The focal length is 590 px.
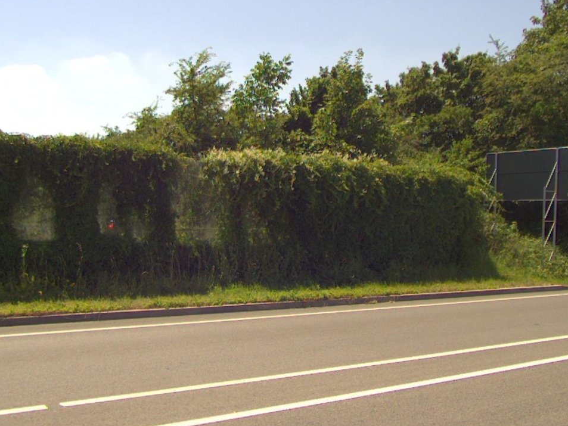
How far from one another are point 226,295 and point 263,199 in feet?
14.5

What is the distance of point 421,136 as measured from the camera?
90.1 feet

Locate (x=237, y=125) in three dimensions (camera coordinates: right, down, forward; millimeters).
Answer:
(-1772, -3132, 21918)

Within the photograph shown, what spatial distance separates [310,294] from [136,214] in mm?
4323

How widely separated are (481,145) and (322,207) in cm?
1458

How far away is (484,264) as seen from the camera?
19388 mm

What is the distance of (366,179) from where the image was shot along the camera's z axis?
1660 cm

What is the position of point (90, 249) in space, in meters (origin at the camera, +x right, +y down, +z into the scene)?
(-4.11, 0.74, 12.02)

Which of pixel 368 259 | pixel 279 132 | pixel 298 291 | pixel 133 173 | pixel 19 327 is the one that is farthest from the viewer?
pixel 279 132

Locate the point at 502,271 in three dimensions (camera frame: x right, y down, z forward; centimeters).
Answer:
(625, 164, 1785)

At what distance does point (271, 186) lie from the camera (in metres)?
14.8

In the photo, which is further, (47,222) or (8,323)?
(47,222)

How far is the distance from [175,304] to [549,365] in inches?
233

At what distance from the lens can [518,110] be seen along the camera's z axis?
26.4 m

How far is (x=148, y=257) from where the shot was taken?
1273cm

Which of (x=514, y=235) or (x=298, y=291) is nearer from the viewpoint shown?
(x=298, y=291)

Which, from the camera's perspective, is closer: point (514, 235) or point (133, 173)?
point (133, 173)

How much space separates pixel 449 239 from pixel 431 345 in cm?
1140

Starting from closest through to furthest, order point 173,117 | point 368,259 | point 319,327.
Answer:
point 319,327 < point 368,259 < point 173,117

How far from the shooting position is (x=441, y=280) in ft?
49.9

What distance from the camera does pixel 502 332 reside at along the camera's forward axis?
915 centimetres

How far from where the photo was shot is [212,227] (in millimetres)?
14390

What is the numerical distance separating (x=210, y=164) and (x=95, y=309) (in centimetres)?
558
